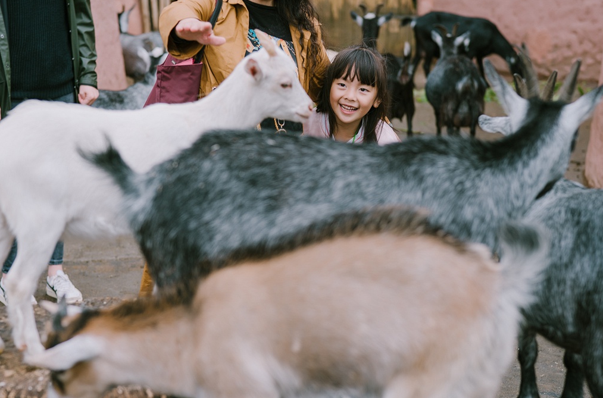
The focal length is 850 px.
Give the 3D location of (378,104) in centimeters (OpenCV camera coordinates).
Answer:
(33, -41, 367)

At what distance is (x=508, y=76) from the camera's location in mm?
11355

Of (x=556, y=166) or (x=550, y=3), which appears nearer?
(x=556, y=166)

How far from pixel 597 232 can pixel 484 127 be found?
0.77 metres

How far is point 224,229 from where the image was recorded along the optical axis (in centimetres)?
215

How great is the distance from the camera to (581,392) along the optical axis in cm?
356

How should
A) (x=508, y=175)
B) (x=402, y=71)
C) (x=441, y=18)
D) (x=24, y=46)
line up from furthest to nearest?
(x=441, y=18), (x=402, y=71), (x=24, y=46), (x=508, y=175)

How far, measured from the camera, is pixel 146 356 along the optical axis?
206 cm

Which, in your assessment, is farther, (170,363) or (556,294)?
(556,294)

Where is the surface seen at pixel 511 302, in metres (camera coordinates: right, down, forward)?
(0.48, 0.24, 1.98)

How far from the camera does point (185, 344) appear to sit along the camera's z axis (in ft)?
6.68

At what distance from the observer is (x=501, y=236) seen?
2034 millimetres

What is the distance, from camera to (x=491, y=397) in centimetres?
203

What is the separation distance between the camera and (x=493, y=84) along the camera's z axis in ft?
9.72

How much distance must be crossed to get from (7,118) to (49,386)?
88 centimetres

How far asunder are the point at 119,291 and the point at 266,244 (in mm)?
4095

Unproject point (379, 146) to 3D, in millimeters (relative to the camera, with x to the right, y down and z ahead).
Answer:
(215, -147, 2364)

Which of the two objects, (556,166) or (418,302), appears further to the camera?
(556,166)

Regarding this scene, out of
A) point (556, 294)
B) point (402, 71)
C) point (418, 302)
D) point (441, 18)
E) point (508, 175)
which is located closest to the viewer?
point (418, 302)

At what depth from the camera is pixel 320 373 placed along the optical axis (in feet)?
6.40

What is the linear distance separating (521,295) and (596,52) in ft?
32.3

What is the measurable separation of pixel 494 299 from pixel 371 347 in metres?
0.31

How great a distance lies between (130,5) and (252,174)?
8607 mm
